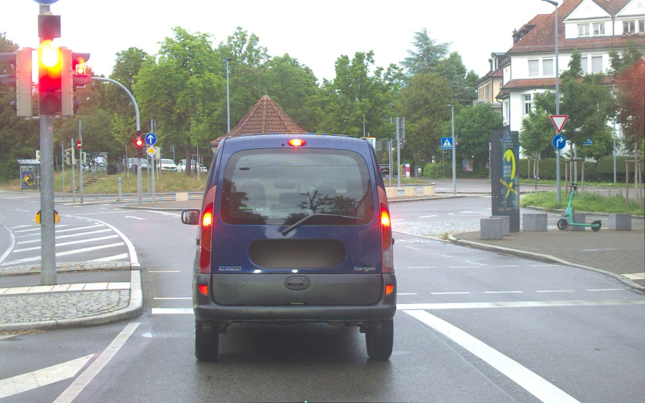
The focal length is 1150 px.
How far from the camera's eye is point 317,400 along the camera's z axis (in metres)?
8.04

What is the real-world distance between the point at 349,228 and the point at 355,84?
71318 mm

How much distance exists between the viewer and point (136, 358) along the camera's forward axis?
31.3 ft

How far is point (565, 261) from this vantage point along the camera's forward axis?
64.1ft

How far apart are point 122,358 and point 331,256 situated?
2.15 metres

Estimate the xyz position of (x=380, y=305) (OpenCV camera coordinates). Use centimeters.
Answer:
(46, 82, 887)

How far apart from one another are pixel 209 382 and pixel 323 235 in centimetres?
139

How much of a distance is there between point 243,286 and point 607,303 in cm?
650

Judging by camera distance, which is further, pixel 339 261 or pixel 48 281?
pixel 48 281

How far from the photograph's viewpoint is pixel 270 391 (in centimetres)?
833

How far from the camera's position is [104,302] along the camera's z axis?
12772 mm

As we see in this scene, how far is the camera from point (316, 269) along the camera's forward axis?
873 cm

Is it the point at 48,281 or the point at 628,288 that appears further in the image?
the point at 48,281

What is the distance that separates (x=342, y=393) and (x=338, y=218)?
151 centimetres

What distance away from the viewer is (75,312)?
12.1 m

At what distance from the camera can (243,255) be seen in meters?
8.74

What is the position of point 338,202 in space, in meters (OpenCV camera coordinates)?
(0.14, 0.04, 9.13)

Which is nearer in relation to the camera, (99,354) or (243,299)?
(243,299)

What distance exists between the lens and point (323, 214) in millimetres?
8950

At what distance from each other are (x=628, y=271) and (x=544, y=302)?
14.2 feet

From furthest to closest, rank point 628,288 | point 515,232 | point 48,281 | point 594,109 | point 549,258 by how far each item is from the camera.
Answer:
point 594,109 → point 515,232 → point 549,258 → point 48,281 → point 628,288

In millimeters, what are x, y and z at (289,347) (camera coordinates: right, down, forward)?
(-264, 1253, 9687)

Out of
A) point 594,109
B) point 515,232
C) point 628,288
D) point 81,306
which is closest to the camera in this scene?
point 81,306
